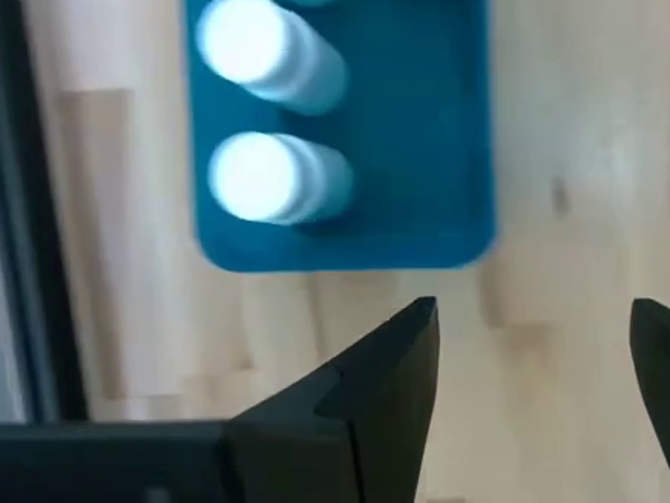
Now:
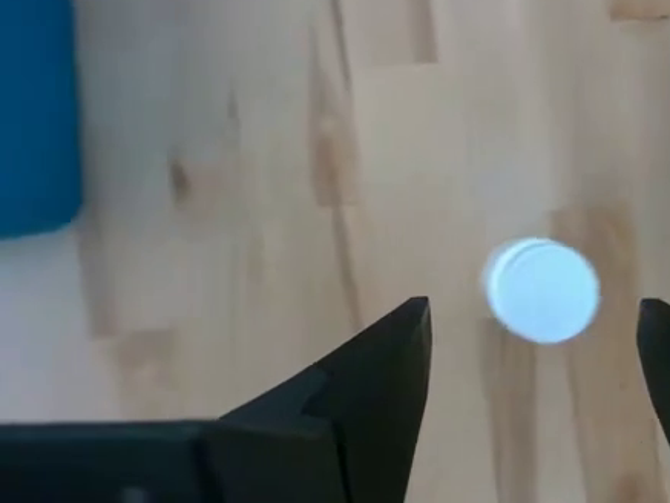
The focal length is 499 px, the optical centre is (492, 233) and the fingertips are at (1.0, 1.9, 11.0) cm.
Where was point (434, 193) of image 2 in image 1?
out of view
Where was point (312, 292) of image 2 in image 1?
[666, 293]
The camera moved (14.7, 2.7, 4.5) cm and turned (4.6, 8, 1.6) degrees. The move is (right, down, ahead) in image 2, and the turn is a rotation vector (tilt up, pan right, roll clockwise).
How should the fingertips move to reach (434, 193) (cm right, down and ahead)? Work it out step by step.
In image 1: out of view, so can't triangulate
Depth by eye ≈ 24.7 cm
Right of the camera = (x − centre x) × depth / focal length = (434 − 492) × 24.7 / 499 = -2.9 cm
Down from the camera = (y − centre y) × depth / focal length = (193 − 233) × 24.7 / 499 = -2.0 cm
Offset = (right, down, depth) − fingertips = (-2.9, -2.0, 24.7) − (1.0, 1.9, 11.0) = (-3.9, -3.9, 13.7) cm
Is that point where the fingertips would close? no
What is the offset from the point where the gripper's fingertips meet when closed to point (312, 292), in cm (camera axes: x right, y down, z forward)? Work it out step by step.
In image 1: (666, 293)
Lens distortion: small
Corrected for the turn = (666, 293) rotated by (-4.6, -8, -1.6) degrees = (595, 327)
Disparity in x = 595 − 312 = 283 px
Pixels from centre = 595 − 492 = 103 px
Depth = (focal length × move right − pixels from centre × move ahead) / disparity = (499 × 14.7 − 103 × 4.5) / 283 = (7335.3 − 463.5) / 283 = 6871.8 / 283 = 24.3 cm
Right of the camera = (x − centre x) × depth / focal length = (312 − 492) × 24.3 / 499 = -8.8 cm
Down from the camera = (y − centre y) × depth / focal length = (292 − 233) × 24.3 / 499 = 2.9 cm
Offset = (right, down, depth) − fingertips = (-8.8, 2.9, 24.3) − (1.0, 1.9, 11.0) = (-9.8, 1.0, 13.3) cm
Is that point where the fingertips would close? no
